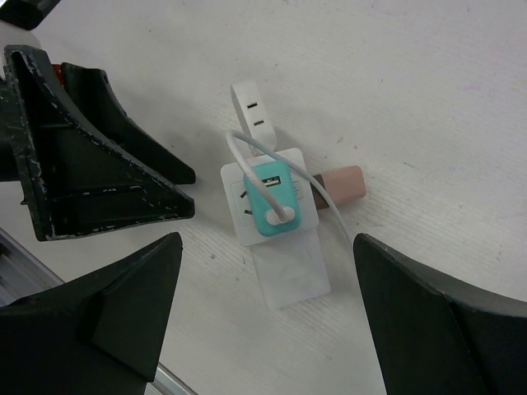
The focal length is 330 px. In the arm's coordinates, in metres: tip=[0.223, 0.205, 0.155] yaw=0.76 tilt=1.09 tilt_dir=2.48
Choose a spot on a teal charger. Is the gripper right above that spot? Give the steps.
Teal charger: at (273, 173)
Going straight down, the gripper lands at: (313, 252)
Error right in the picture: about -0.003 m
Error up in the picture: about 0.040 m
Picture right, in the arm's axes = (cos(yaw), sin(yaw)) = (cos(0.76), sin(0.76)) = (0.725, 0.689)
Picture up, in the arm's axes = (-sin(yaw), cos(yaw)) = (-0.689, 0.725)
Move = error right * picture right + error up * picture up = -0.003 * (0.725, 0.689) + 0.040 * (-0.689, 0.725) = (-0.030, 0.027) m
New position = tip + move = (0.223, 0.205) + (-0.030, 0.027) = (0.193, 0.232) m
Length of the move = sqrt((-0.030)^2 + 0.027^2) = 0.040 m
Lined up (within 0.02 m)? 0.040 >= 0.02, so no
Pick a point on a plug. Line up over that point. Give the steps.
Plug: at (248, 102)
Going straight down, the gripper lands at: (313, 252)
Error right in the picture: about -0.028 m
Error up in the picture: about 0.098 m
Picture right, in the arm's axes = (cos(yaw), sin(yaw)) = (cos(0.76), sin(0.76)) = (0.725, 0.689)
Picture up, in the arm's axes = (-sin(yaw), cos(yaw)) = (-0.689, 0.725)
Move = error right * picture right + error up * picture up = -0.028 * (0.725, 0.689) + 0.098 * (-0.689, 0.725) = (-0.088, 0.052) m
New position = tip + move = (0.223, 0.205) + (-0.088, 0.052) = (0.135, 0.257) m
Length of the move = sqrt((-0.088)^2 + 0.052^2) = 0.102 m
Lined up to begin with (within 0.02 m)? 0.102 >= 0.02, so no
